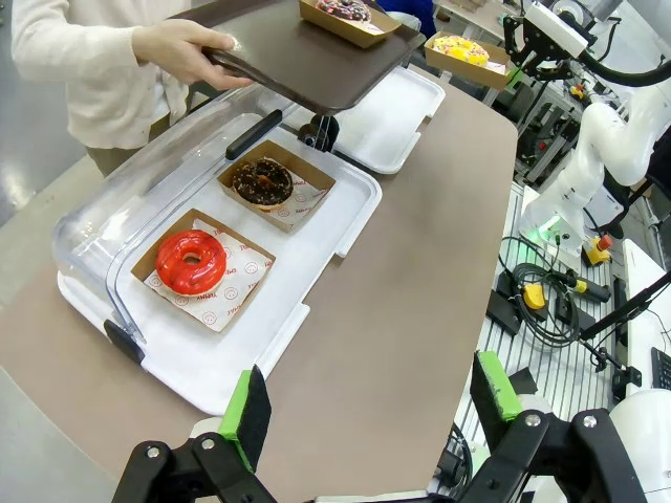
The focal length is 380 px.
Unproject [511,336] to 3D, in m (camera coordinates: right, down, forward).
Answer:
(0.383, 0.174, 0.756)

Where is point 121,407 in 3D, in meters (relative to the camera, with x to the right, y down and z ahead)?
(-0.247, 0.173, 0.367)

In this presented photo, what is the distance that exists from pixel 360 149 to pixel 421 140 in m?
0.178

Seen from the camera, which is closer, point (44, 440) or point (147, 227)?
point (147, 227)

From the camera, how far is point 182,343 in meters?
0.422

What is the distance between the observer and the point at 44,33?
12.01 inches

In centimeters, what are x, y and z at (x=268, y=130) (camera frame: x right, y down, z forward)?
(-7.1, -13.5, 38.7)

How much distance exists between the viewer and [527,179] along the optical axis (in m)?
2.518

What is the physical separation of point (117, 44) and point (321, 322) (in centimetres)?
43.3

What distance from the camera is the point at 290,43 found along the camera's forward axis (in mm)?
473

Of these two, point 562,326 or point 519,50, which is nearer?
point 519,50

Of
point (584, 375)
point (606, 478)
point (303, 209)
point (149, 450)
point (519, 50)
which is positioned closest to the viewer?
point (606, 478)

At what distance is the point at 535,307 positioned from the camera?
0.786m

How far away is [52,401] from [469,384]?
661mm

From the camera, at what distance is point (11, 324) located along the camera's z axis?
36.2 centimetres

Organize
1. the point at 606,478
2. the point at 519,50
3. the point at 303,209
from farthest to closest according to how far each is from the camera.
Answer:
the point at 303,209
the point at 519,50
the point at 606,478

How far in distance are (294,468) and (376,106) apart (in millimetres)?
728

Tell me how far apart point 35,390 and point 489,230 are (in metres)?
0.783

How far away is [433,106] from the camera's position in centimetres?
85.5

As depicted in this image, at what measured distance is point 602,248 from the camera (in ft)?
3.087

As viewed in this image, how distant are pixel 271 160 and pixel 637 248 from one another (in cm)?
122.2

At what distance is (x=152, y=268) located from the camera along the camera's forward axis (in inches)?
17.78

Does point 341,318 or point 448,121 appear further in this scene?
point 448,121
